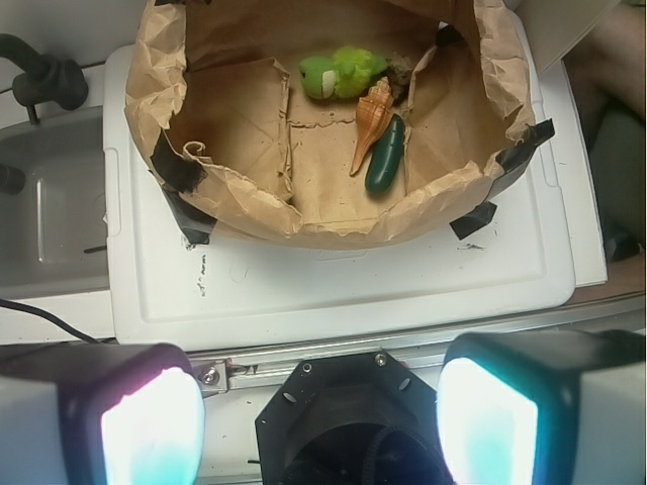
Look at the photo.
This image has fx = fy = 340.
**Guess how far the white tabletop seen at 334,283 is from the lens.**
28.7 cm

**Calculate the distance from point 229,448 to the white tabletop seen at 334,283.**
17.0 cm

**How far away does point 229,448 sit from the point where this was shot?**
28.2 cm

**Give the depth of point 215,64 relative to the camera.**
30.3 cm

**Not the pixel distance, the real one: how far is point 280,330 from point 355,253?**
9.2 cm

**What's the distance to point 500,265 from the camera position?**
28.3 cm

